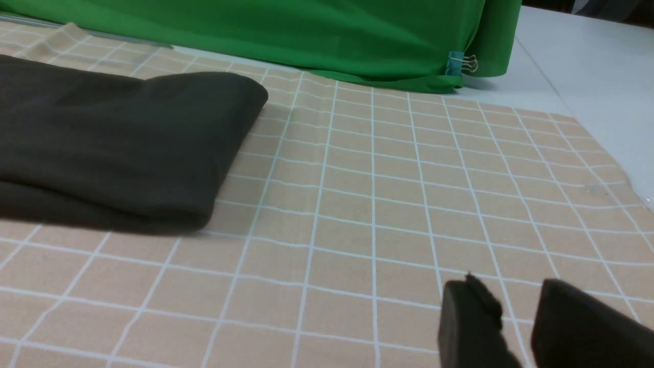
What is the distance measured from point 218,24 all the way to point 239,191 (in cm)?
35.1

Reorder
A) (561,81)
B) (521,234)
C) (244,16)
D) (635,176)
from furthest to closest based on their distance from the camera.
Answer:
(561,81), (244,16), (635,176), (521,234)

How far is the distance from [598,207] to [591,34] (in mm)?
827

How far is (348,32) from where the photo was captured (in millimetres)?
647

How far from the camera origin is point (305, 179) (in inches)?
16.41

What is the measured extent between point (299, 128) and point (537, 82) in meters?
0.459

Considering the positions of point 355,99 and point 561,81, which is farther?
point 561,81

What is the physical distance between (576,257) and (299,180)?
0.773ft

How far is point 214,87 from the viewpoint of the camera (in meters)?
0.477

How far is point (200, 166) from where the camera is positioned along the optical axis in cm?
37.4

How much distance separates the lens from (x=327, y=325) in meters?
0.287

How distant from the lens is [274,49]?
654 mm

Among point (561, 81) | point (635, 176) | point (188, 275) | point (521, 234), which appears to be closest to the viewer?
point (188, 275)

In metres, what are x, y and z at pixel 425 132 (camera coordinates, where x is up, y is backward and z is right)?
(0.069, -0.531, 0.102)

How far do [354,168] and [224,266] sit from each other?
176 mm

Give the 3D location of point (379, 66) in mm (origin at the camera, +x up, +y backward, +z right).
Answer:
(182, -671, 62)

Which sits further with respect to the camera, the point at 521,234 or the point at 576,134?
the point at 576,134

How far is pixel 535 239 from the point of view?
38.2cm

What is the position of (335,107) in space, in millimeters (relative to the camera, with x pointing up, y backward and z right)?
(103, -560, -1)

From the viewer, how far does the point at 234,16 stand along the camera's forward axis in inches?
24.98

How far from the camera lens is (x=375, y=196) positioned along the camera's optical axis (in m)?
0.410

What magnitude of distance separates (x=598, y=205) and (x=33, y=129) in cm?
50.8

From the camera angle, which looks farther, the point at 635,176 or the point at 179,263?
the point at 635,176
